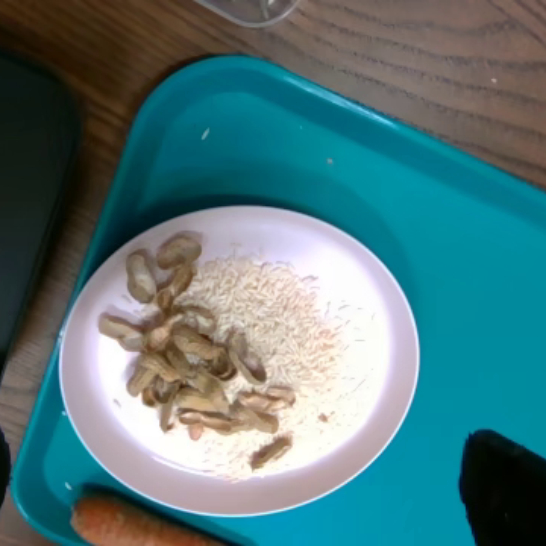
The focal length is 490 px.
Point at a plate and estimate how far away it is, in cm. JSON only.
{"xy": [270, 234], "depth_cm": 24.5}
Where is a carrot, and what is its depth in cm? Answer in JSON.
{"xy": [111, 524], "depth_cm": 29.3}
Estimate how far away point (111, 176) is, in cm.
23.7
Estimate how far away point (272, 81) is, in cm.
22.0
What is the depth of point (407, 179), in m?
0.242
